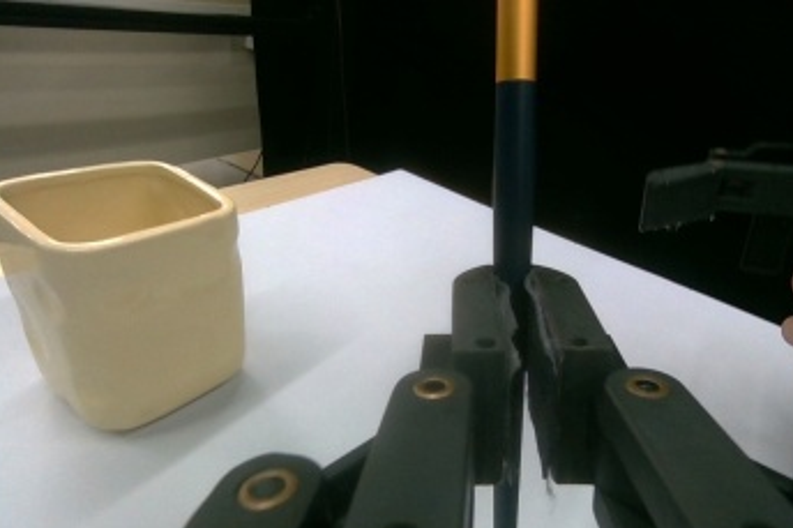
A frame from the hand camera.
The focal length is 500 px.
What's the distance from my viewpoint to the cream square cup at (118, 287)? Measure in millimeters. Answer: 208 mm
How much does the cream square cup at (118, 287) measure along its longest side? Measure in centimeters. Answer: 13.6 cm
